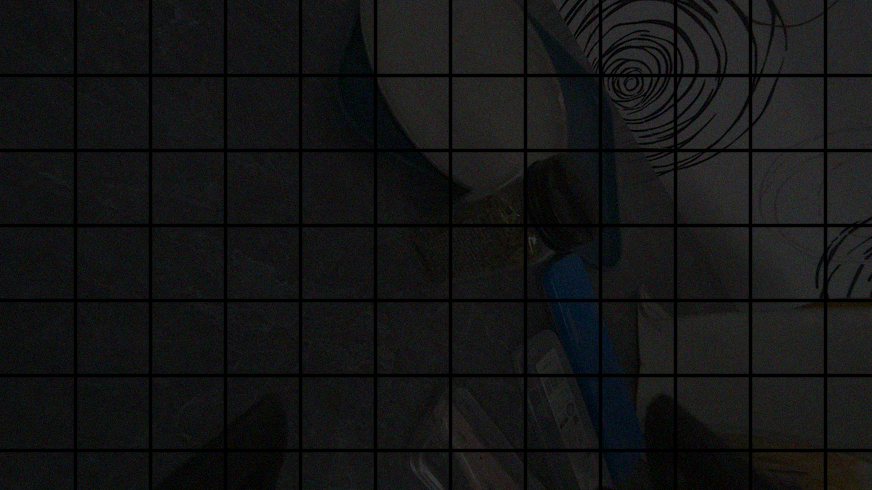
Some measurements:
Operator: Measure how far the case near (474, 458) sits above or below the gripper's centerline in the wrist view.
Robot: 13.1 centimetres down
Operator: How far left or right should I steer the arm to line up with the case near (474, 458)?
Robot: 0.4 centimetres to the right
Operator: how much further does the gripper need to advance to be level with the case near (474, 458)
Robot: 6.3 centimetres
